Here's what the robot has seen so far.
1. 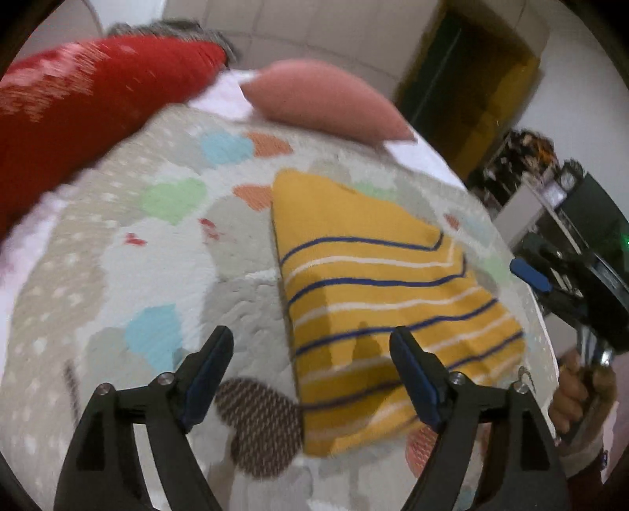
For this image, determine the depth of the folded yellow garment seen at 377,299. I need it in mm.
roughly 181 mm
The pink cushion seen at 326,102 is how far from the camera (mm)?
roughly 435 mm
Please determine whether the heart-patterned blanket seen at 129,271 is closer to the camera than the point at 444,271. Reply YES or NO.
YES
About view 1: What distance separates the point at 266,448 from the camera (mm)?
roughly 133 mm
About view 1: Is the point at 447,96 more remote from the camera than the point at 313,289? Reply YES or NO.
YES
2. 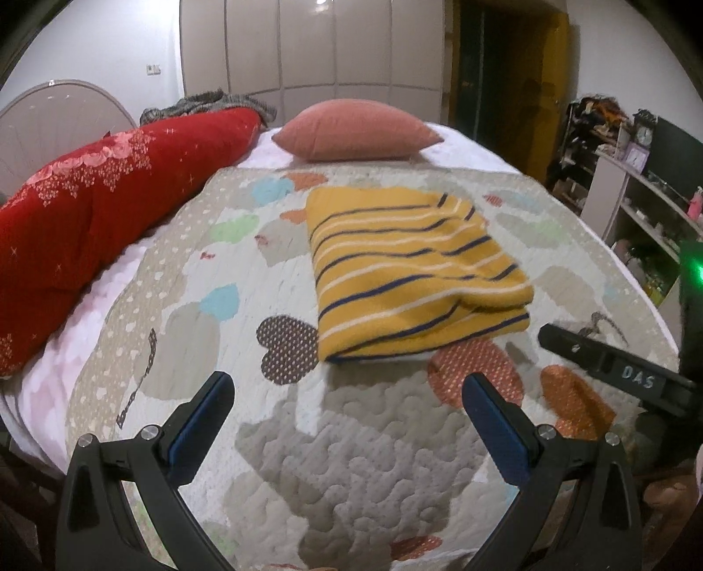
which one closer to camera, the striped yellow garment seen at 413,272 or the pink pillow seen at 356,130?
the striped yellow garment
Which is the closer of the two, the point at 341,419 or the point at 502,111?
the point at 341,419
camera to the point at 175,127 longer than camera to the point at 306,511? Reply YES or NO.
YES
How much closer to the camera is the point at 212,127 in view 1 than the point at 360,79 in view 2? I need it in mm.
1262 mm
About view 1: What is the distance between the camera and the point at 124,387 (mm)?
roughly 122 mm
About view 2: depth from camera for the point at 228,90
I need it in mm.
roughly 1642 mm
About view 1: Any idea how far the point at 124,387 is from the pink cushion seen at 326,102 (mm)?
roughly 564 mm
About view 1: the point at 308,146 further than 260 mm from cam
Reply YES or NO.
YES
